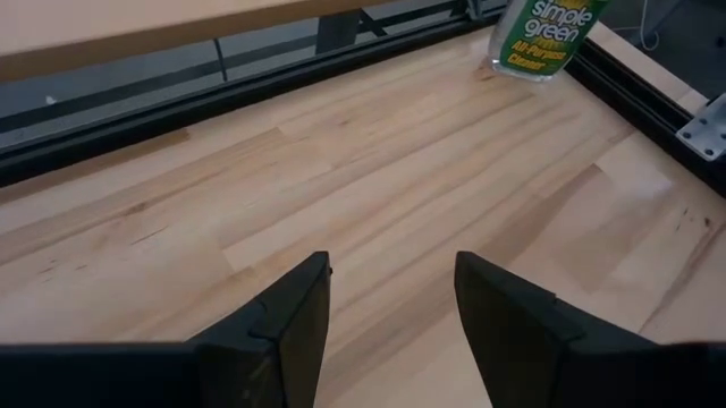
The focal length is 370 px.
**Question:** Before approaching the spray bottle, how far must I move horizontally and vertically to be lined up? Answer in a sentence.
**Answer:** Shift it 20.0cm right and 11.0cm up.

**Question:** If the end effector travels 70cm straight along where it's pointed, does it stop short of the spray bottle?
**Answer:** No.

